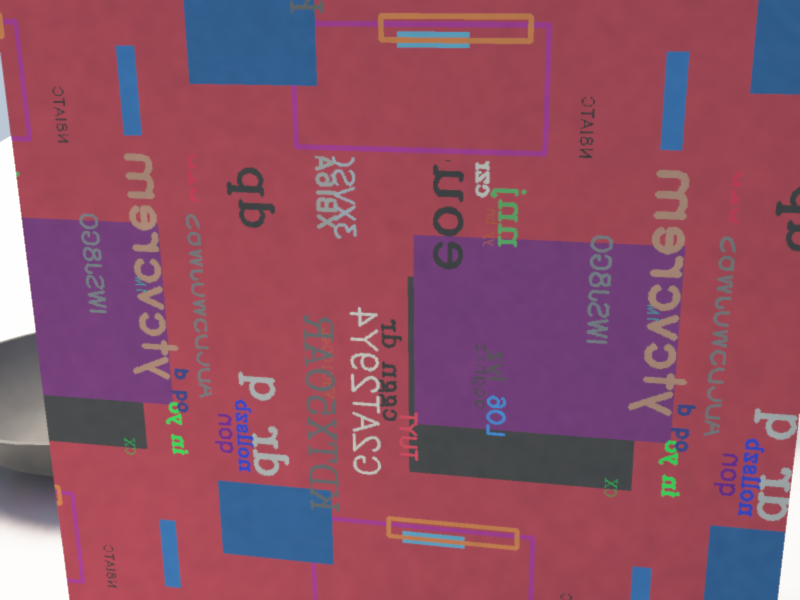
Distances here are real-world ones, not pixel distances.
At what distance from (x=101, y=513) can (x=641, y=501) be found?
0.545 feet

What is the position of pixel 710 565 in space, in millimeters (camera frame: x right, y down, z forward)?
(87, 75, 308)

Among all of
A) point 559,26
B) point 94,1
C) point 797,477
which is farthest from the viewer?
point 797,477

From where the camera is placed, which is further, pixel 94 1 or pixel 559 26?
pixel 94 1

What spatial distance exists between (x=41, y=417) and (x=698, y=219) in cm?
45.8

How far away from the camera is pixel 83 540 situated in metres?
0.349

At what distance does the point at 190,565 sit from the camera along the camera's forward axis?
0.344m

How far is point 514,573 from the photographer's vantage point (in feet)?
1.055

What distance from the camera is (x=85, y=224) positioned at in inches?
12.33

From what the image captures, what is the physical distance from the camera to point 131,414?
33.1 cm

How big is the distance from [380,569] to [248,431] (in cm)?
5.8

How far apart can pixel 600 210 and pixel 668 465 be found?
74mm

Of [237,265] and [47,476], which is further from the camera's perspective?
[47,476]

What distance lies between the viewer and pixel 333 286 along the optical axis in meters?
0.304

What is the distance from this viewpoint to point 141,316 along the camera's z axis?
1.047 ft

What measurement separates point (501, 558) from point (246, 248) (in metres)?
0.117

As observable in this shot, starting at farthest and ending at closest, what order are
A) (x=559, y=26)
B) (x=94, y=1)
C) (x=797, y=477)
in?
(x=797, y=477) > (x=94, y=1) > (x=559, y=26)

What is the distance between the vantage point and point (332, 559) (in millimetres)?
333

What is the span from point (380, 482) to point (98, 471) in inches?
3.53

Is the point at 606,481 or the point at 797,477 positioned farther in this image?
the point at 797,477

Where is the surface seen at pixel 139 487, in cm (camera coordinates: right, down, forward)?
(-8.0, 5.8, 33.8)

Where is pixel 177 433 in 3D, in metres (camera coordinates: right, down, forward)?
(-0.067, 0.040, 0.329)

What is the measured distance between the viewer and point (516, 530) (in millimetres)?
317
